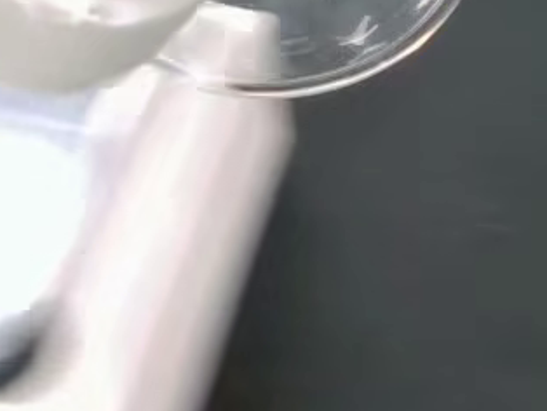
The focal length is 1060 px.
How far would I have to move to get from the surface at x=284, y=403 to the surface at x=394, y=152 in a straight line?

~4.0 in

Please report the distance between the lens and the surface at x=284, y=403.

Roughly 10.9 in from the viewpoint.

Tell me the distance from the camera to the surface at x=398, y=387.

Close to 11.0 in.

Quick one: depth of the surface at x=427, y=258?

12.2 in, roughly.

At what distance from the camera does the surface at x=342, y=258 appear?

I'd say 12.2 in.

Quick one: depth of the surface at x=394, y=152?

Somewhere near 13.4 in.

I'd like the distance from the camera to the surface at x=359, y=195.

12.9 in from the camera.

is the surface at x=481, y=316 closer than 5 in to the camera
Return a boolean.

false

